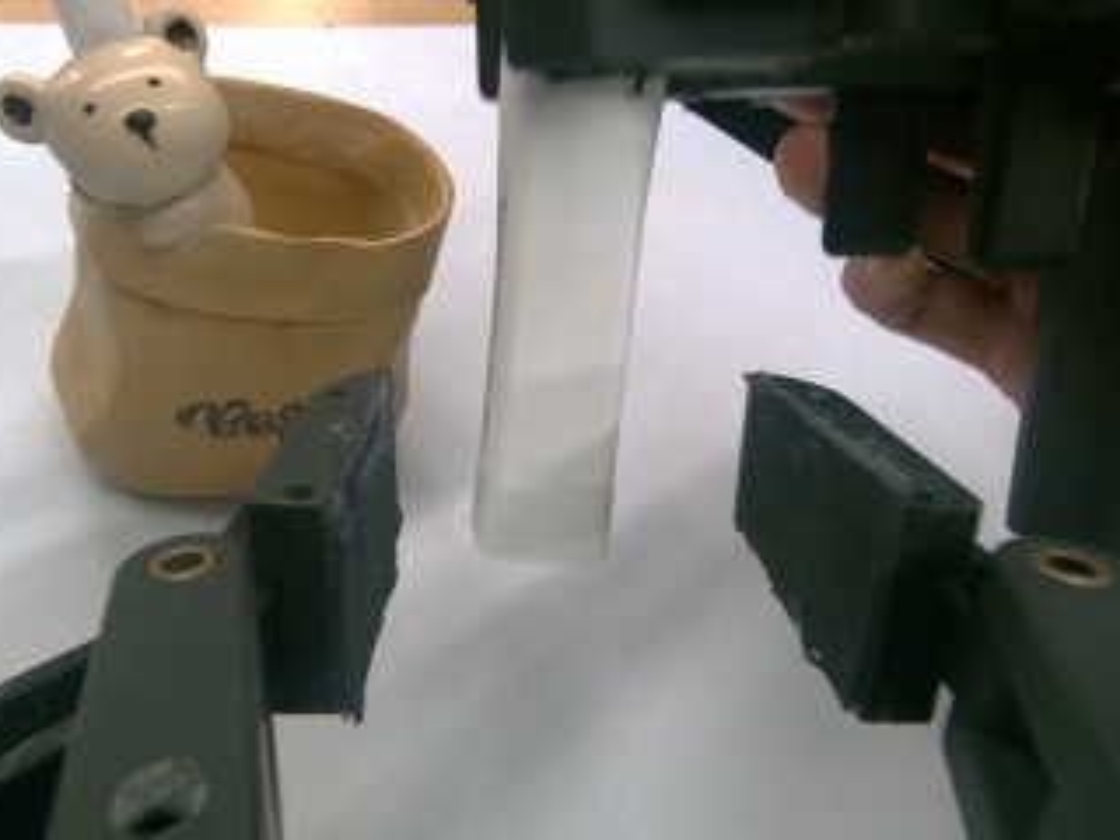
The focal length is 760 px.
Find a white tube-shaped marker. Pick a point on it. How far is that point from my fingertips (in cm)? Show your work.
Where the fingertips would meet: at (561, 433), depth ≈ 11.2 cm
White tube-shaped marker: at (579, 124), depth ≈ 10.3 cm
Ahead = object depth - fingertip depth = 10.3 - 11.2 = -0.9 cm
Right of the fingertips ≈ 0.2 cm
Down from the fingertips ≈ -4.2 cm
Distance = √(ahead² + right² + down²) = √((-0.9)² + 0.2² + (-4.2)²) = 4.3 cm
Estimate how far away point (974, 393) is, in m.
0.330
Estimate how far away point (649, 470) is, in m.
0.239
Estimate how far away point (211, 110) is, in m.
0.123
